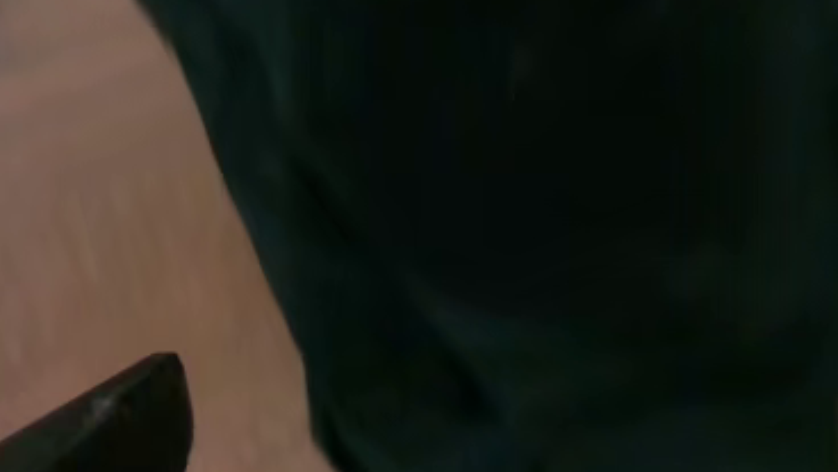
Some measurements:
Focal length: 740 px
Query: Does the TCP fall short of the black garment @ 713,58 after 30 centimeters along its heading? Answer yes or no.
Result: No.
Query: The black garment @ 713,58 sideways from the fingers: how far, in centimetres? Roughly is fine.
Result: Right: 6 centimeters.
